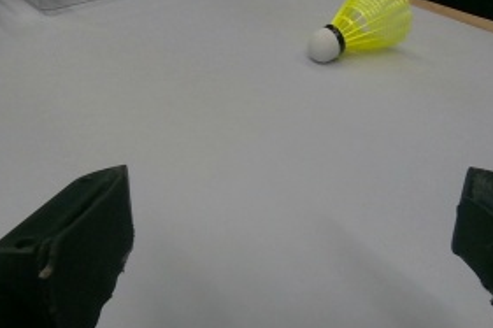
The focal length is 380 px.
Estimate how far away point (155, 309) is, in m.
0.154
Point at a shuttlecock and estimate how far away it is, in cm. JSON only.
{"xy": [371, 21], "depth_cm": 30.6}
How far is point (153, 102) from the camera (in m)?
0.262
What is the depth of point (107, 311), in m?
0.153
